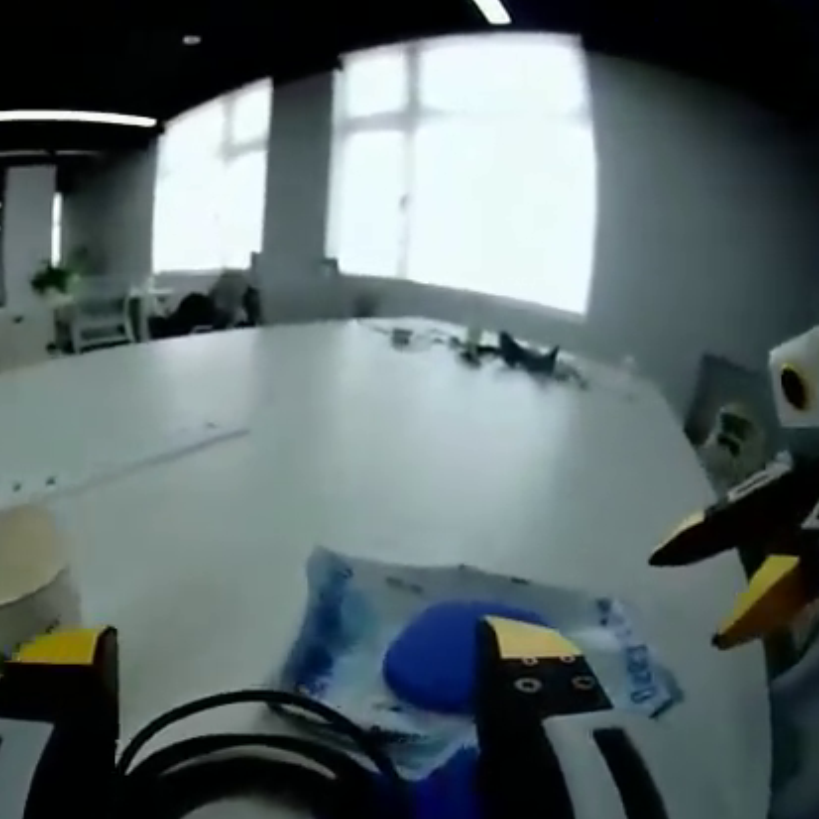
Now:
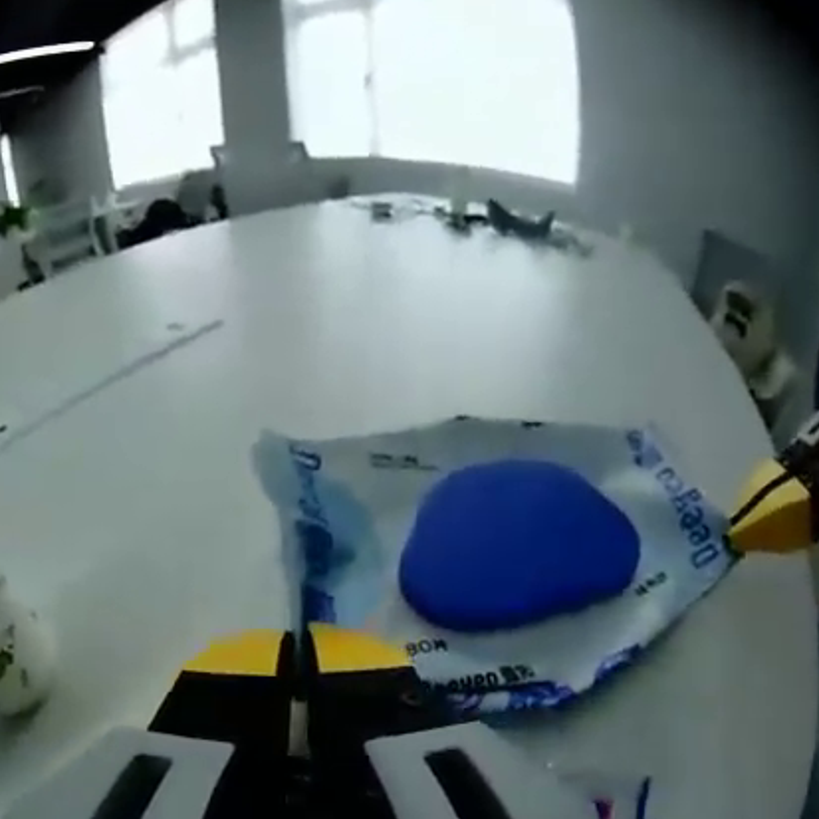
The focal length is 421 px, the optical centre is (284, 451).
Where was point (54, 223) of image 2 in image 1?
[92, 293]
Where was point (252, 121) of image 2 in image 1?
[291, 231]
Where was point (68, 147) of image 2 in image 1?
[116, 220]
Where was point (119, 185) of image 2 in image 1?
[158, 269]
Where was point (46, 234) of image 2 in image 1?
[81, 303]
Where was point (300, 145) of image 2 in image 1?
[333, 262]
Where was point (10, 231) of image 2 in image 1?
[49, 290]
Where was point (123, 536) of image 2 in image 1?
[161, 590]
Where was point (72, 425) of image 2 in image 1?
[116, 494]
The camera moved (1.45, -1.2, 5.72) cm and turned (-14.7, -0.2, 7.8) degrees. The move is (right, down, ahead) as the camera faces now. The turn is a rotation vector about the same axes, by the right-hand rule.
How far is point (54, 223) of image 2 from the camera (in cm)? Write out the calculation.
Match in image 1: (92, 293)
Lens distortion: too large to triangulate
Depth ≈ 234.1 cm
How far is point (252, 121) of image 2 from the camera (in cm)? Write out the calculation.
Match in image 1: (291, 231)
Lens distortion: too large to triangulate
Depth ≈ 219.9 cm
